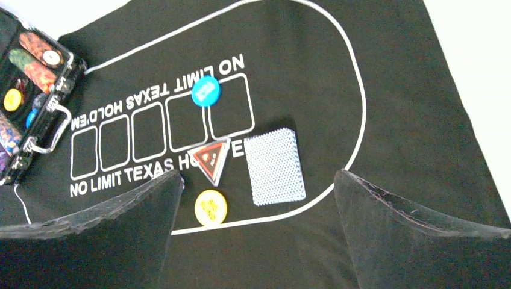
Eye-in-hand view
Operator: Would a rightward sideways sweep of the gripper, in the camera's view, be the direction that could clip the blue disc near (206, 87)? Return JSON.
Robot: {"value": "no"}
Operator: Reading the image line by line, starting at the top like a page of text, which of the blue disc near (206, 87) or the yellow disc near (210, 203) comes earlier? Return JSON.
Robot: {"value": "the blue disc"}
